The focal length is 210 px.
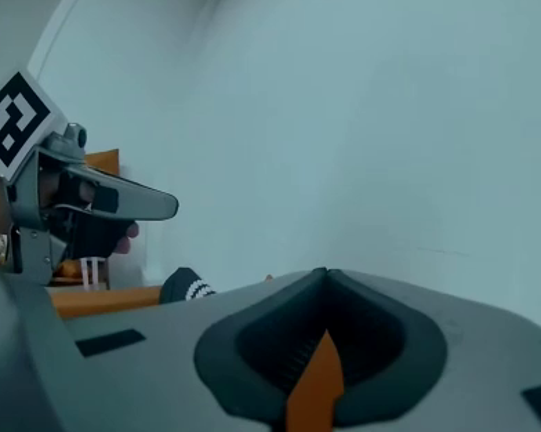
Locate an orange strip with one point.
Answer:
[315,405]

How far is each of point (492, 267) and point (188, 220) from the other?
1.165 meters

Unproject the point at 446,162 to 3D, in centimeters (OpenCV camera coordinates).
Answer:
(33.4, -8.8, 30.0)

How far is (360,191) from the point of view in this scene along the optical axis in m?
0.439

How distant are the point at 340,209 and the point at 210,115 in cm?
84.9

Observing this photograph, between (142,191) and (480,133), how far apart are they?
0.524 m

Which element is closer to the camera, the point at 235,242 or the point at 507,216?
the point at 507,216

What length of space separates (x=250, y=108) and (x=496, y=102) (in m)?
0.775

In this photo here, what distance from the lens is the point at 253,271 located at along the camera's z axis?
0.719 m

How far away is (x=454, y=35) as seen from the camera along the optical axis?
0.230 meters

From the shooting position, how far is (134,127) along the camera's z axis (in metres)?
1.355

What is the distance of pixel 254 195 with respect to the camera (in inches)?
27.96

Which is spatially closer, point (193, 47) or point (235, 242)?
point (235, 242)

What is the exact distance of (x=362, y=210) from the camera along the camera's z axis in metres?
0.439

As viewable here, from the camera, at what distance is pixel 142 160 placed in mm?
1437

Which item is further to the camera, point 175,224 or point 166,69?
point 166,69

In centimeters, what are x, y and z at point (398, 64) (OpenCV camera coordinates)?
(29.1, -35.3, 34.2)

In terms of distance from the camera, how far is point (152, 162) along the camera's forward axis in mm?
1483
